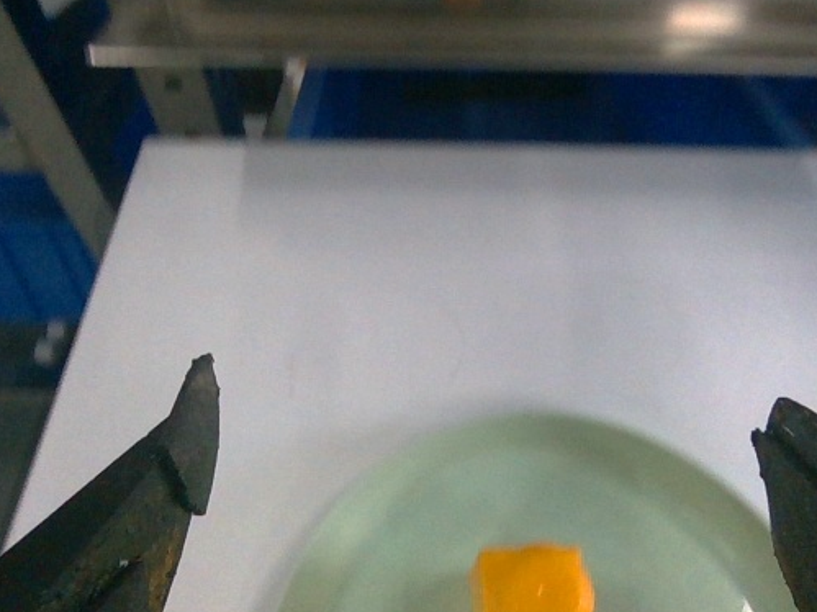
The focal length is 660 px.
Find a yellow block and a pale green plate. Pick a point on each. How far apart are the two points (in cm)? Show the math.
Yellow block: pixel (536, 604), depth: about 17.6 cm
Pale green plate: pixel (395, 567), depth: about 22.9 cm
Offset in the image plane: about 4.2 cm
Depth offset = 22.9 - 17.6 = 5.3 cm
Straight-line distance = sqrt(offset in the image plane^2 + depth offset^2) = sqrt(4.2^2 + 5.3^2) = 6.8 cm
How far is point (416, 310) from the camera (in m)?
0.297
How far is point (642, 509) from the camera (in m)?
0.241
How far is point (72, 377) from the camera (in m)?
0.279
